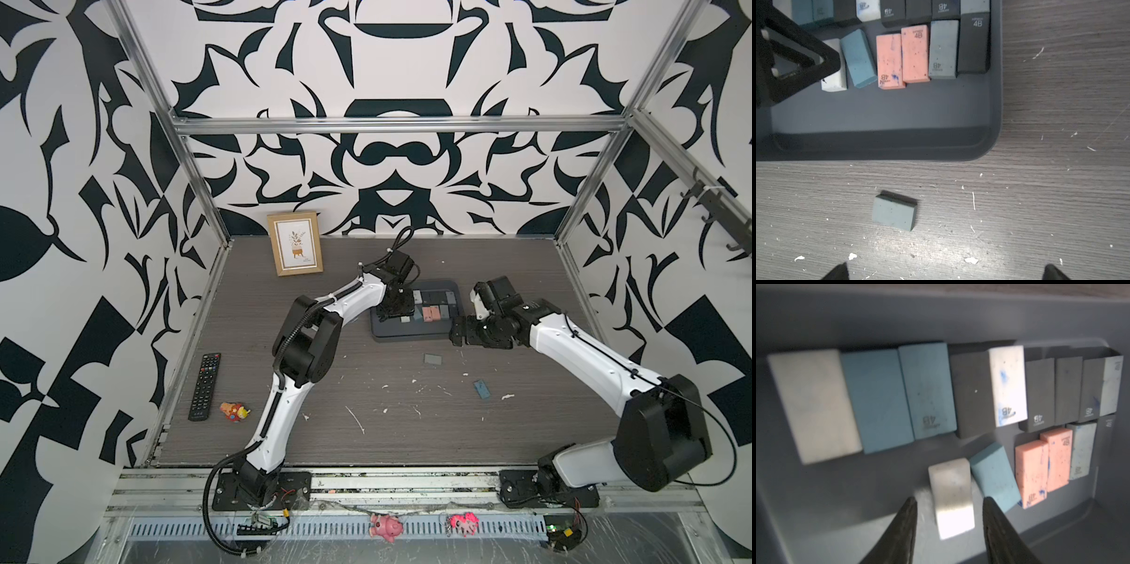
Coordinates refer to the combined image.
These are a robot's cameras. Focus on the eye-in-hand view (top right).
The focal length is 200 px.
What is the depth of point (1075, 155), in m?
0.172
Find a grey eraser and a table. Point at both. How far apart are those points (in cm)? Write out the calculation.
Grey eraser: pixel (895, 211), depth ≈ 20.6 cm
Table: pixel (1106, 196), depth ≈ 16.9 cm
Offset across the image ≈ 19.1 cm
Depth offset = 20.6 - 16.9 = 3.7 cm
Straight-line distance = √(offset across the image² + depth offset²) = √(19.1² + 3.7²) = 19.5 cm
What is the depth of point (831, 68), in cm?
17.9
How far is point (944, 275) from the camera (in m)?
0.208
